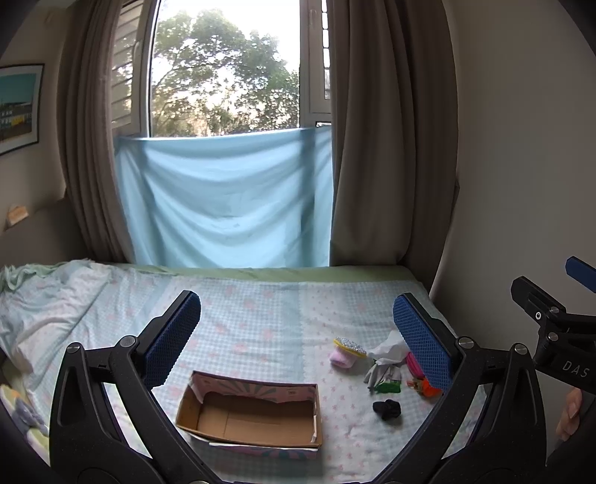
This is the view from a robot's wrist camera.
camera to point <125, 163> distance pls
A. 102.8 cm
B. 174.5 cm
A
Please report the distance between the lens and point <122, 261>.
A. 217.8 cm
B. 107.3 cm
B
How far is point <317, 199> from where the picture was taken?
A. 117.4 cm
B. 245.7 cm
A
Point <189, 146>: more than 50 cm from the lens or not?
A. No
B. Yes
B
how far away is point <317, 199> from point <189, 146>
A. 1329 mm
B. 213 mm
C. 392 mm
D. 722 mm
D
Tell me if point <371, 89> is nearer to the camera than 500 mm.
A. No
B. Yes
A
